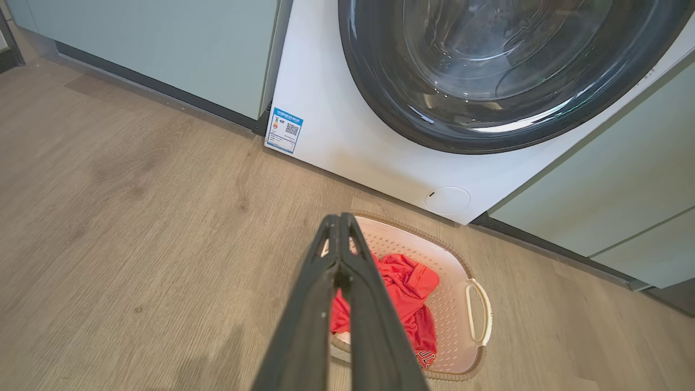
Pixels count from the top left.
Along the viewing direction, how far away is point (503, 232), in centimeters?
82.4 centimeters or so.
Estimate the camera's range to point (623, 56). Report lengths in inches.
The depth is 14.5 inches.
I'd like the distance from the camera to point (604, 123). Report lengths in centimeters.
49.5 centimeters.
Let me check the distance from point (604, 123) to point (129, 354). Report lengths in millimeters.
Looks like 897 millimeters.
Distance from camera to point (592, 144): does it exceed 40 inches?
No.
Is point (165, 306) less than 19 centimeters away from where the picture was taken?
No.
